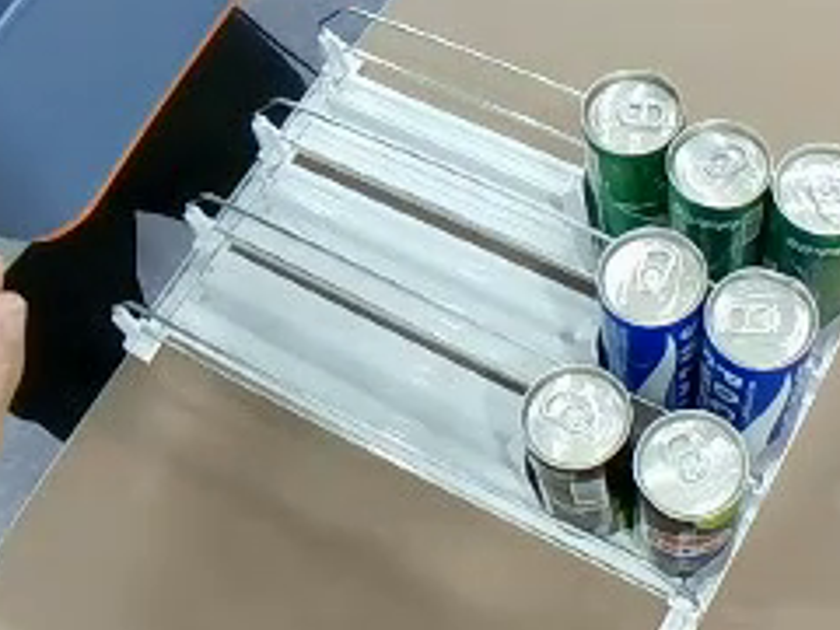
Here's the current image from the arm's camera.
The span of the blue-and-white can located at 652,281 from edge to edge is 1.7 in.
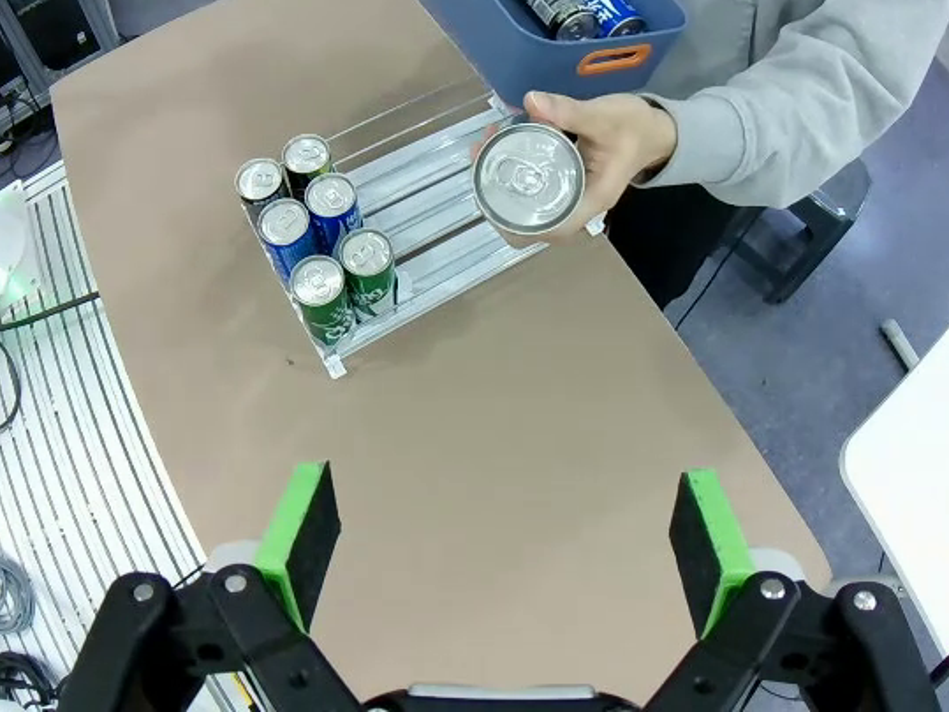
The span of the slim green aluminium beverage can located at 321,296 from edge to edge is 1.8 in.
